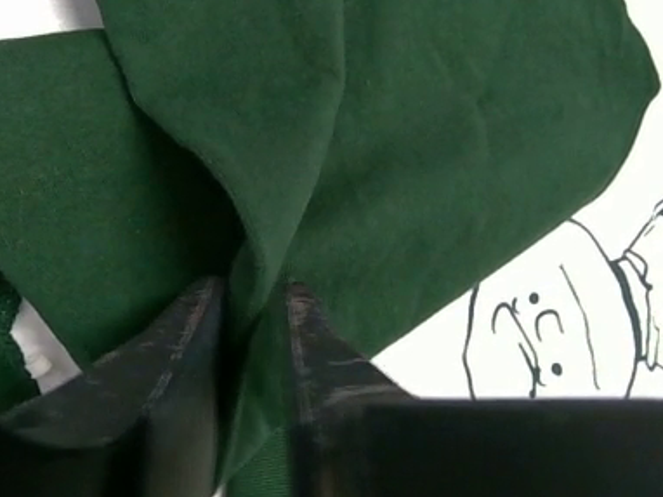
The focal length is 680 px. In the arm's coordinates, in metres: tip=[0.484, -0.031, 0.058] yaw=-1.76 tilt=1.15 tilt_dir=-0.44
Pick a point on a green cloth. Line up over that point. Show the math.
Green cloth: at (354, 82)
Spot straight below the gripper: (250, 295)
Offset right in the image ≈ 0.039 m
Offset up in the image ≈ 0.062 m
Image right, in the arm's axes = (cos(yaw), sin(yaw)) = (cos(-1.76), sin(-1.76)) = (-0.188, -0.982)
Image up, in the arm's axes = (-sin(yaw), cos(yaw)) = (0.982, -0.188)
Move = offset right × image right + offset up × image up = 0.039 × (-0.188, -0.982) + 0.062 × (0.982, -0.188) = (0.054, -0.050) m
Goal = tip + move = (0.484, -0.031) + (0.054, -0.050) = (0.538, -0.081) m
Length of the move = √(0.054² + (-0.050)²) = 0.074 m
Lined up to begin with (within 0.02 m)? 0.074 ≥ 0.02, so no
